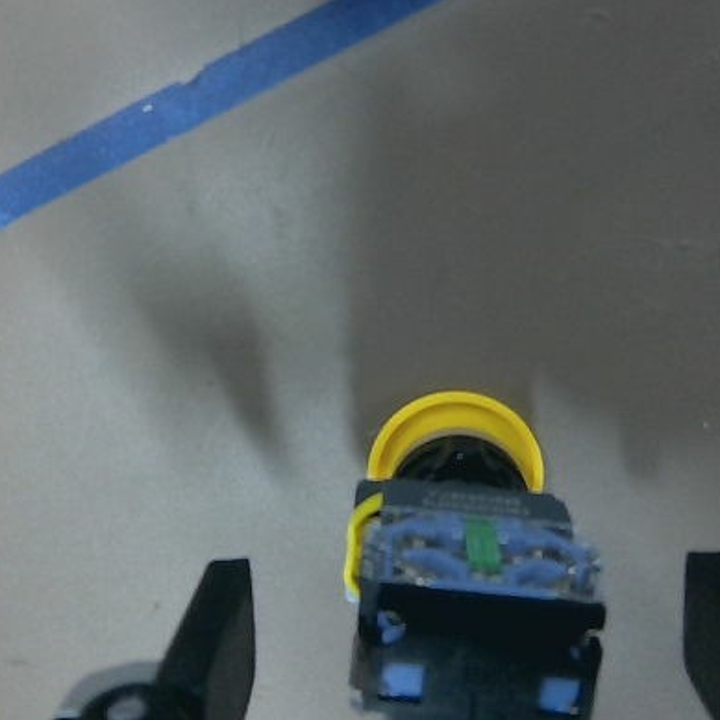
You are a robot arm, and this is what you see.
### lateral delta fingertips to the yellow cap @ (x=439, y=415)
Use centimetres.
left by 0.3

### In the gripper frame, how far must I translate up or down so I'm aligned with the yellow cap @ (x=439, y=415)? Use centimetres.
up by 2.5

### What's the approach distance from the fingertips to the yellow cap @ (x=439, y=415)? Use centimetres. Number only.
3.1

